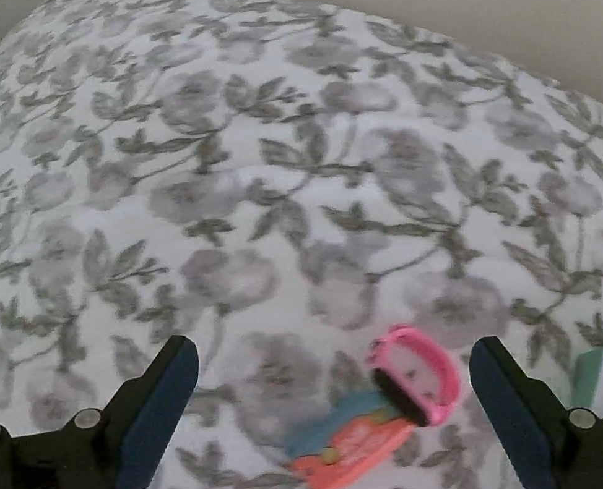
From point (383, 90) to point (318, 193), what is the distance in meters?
0.127

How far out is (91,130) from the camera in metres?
0.326

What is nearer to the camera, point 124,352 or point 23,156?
point 124,352

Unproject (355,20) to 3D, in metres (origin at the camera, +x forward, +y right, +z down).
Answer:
(0.370, 0.057, -0.252)

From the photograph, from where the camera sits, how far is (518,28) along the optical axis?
0.327 m

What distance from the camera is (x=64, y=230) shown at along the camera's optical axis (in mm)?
280

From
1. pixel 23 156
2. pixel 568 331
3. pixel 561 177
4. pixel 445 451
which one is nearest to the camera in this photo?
pixel 445 451

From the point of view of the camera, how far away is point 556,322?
22.8 cm

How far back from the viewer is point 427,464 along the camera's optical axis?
20.0 cm

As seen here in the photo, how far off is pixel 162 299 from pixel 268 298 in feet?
0.250

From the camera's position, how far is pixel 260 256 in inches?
10.36

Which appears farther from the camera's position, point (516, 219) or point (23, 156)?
point (23, 156)

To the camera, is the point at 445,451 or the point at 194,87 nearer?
the point at 445,451

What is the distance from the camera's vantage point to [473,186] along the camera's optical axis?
0.273m

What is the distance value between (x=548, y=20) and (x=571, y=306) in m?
0.312

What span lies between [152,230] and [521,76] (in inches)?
15.34

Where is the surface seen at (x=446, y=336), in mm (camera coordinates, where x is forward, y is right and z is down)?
(233, 95, 61)

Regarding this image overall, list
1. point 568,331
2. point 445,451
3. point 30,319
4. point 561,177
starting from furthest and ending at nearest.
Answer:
point 561,177 → point 30,319 → point 568,331 → point 445,451

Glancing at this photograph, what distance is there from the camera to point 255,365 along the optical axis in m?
0.233

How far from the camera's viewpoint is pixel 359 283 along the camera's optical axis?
25.1cm

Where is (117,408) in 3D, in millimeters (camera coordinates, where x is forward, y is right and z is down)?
(75, -43, 38)

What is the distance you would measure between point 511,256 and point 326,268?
138 millimetres

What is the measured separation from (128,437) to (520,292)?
25.9 centimetres
